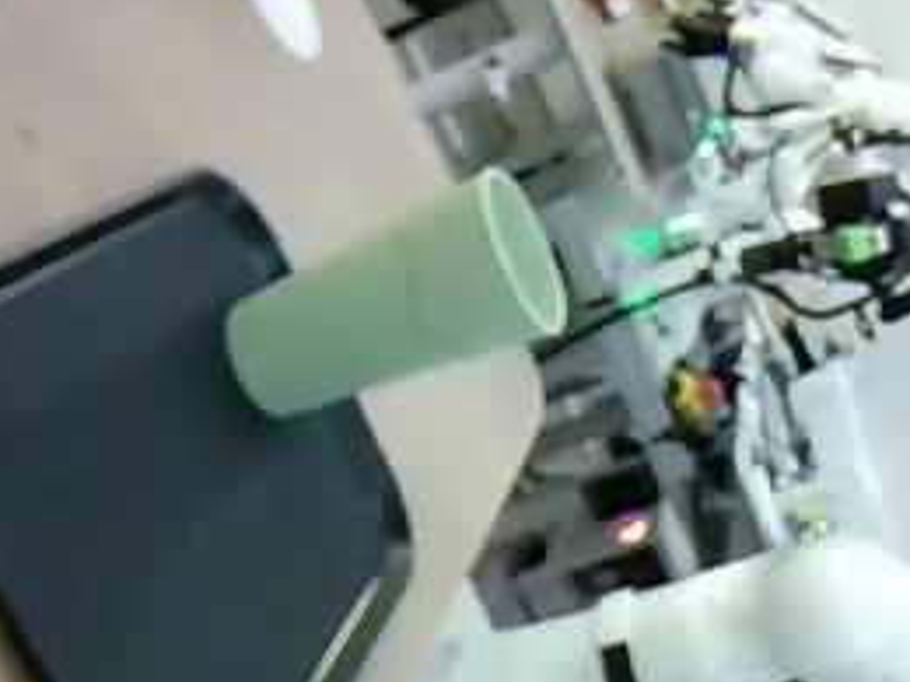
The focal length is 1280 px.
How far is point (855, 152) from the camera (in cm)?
99.6
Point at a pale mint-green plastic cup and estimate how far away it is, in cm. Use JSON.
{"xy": [460, 281], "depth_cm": 59.3}
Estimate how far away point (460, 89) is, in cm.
229.2
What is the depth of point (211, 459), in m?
0.608
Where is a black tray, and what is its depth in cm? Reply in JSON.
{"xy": [190, 561], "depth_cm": 56.5}
